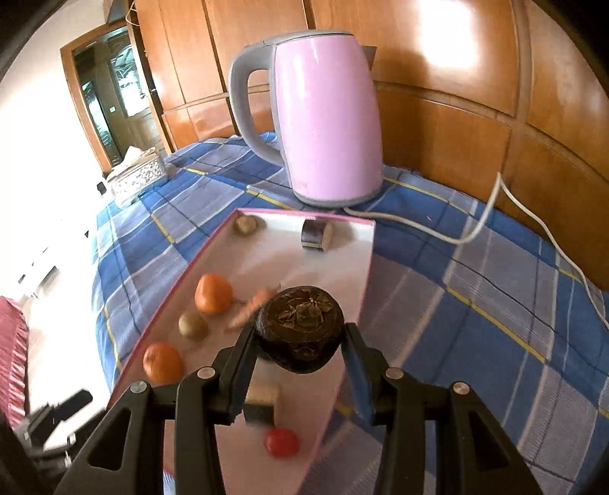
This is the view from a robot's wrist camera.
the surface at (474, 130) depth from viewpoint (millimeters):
241
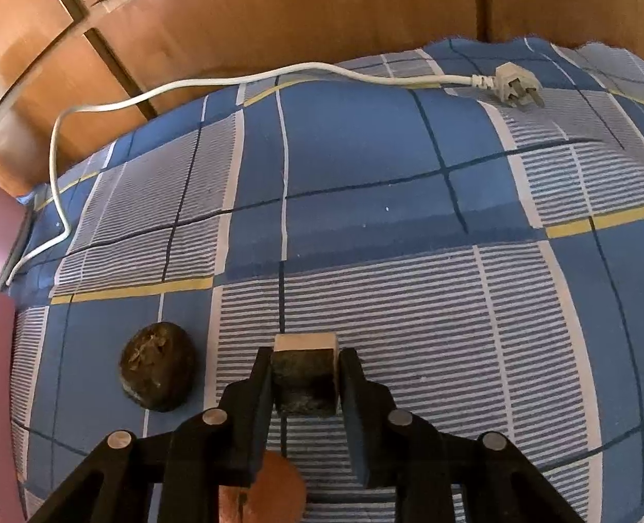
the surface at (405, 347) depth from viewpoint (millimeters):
126
